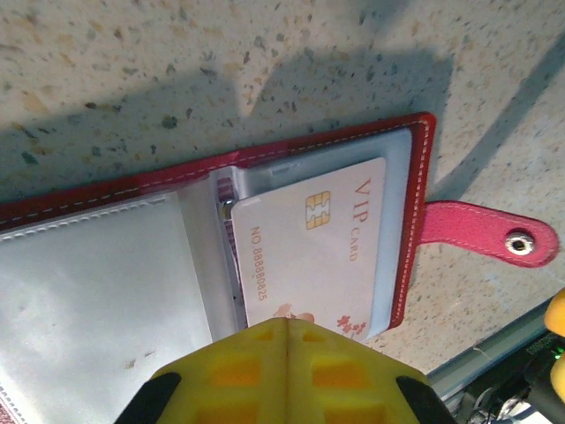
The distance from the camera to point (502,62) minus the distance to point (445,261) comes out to -4.4 centimeters.
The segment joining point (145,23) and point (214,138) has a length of 3.0 centimeters.
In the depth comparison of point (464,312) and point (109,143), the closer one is point (109,143).
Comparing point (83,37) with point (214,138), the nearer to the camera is point (83,37).
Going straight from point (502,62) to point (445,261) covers 9.5 centimeters.
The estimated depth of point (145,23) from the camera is 7.4 centimeters.
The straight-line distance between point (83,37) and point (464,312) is 23.6 centimeters.
